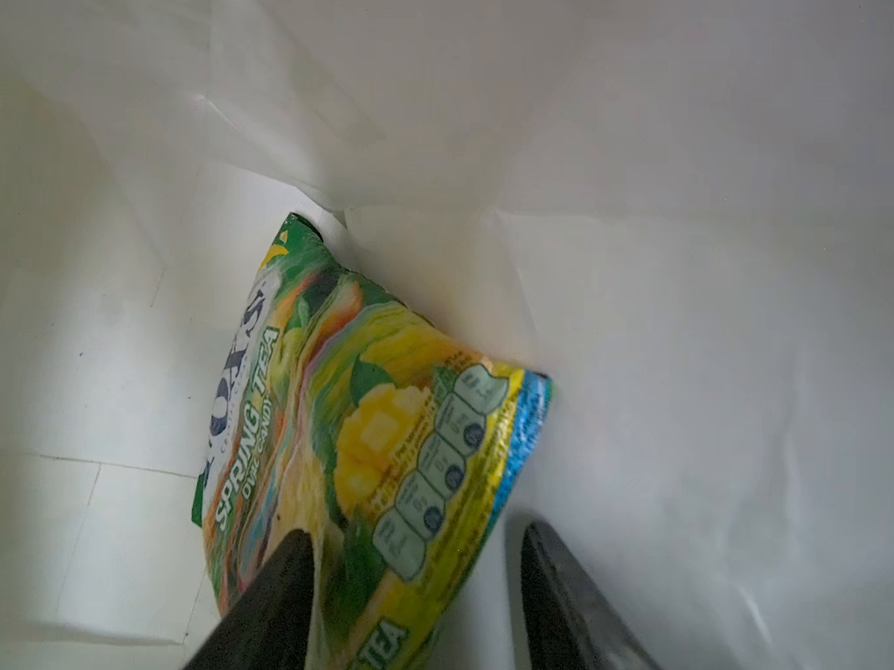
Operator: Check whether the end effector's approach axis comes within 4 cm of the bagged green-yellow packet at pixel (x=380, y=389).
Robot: Yep
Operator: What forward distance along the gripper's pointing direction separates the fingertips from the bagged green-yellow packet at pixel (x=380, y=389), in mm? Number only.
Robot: 19
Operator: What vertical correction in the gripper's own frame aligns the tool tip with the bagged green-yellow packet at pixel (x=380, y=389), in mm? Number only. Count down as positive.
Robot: -28
